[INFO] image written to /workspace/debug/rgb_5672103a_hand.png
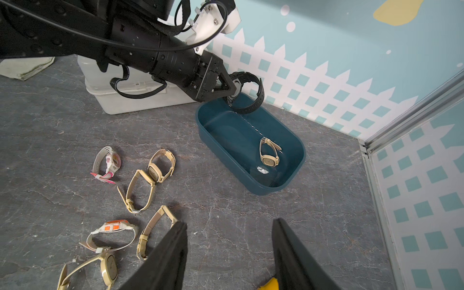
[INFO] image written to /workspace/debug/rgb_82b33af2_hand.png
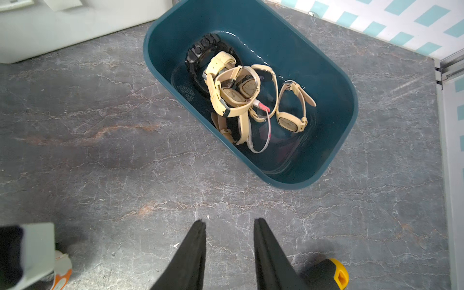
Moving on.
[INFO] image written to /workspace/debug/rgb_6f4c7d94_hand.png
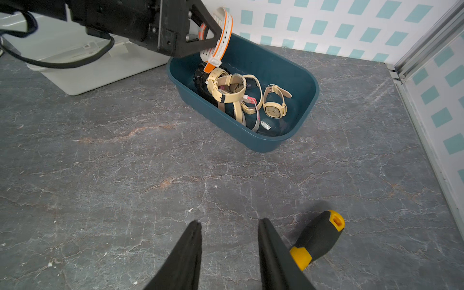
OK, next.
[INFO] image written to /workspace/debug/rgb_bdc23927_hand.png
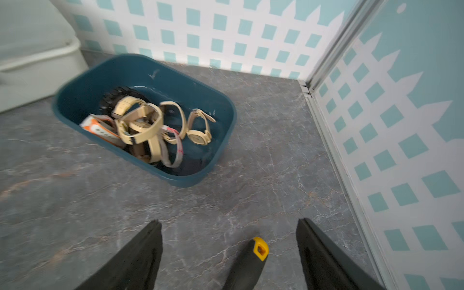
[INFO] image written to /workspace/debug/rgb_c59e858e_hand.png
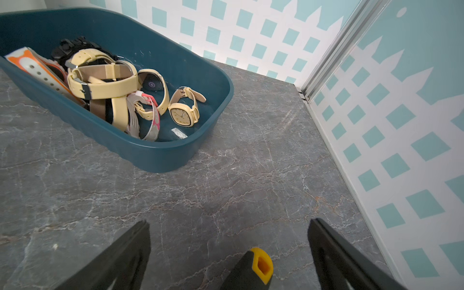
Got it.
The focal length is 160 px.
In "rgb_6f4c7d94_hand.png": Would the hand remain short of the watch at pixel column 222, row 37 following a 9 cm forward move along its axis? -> yes
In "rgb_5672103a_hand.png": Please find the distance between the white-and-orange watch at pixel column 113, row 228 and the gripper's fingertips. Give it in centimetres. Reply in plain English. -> Distance from the fingertips to the white-and-orange watch at pixel column 113, row 228: 23.8 cm.
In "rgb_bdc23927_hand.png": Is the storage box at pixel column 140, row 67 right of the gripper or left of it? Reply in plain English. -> To center on the storage box at pixel column 140, row 67, the arm must translate left.
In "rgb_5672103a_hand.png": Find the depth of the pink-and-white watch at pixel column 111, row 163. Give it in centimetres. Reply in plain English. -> The pink-and-white watch at pixel column 111, row 163 lies at roughly 29.8 cm from the camera.
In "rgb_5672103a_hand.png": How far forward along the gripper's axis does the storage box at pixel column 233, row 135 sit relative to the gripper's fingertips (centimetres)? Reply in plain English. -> Depth-wise, along the approach, the storage box at pixel column 233, row 135 lies in front of the fingers by 32.5 cm.
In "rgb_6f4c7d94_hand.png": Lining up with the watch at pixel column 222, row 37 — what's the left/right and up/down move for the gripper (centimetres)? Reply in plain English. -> To point right at the watch at pixel column 222, row 37, I need to shift 1.0 cm to the left and 10.6 cm up.
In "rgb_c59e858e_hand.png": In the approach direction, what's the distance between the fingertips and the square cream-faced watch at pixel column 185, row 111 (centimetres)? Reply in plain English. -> Moving straight along its axis, the tool tip reaches the level of the square cream-faced watch at pixel column 185, row 111 after 14.4 cm.
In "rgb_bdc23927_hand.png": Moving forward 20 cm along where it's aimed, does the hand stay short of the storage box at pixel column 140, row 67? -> yes
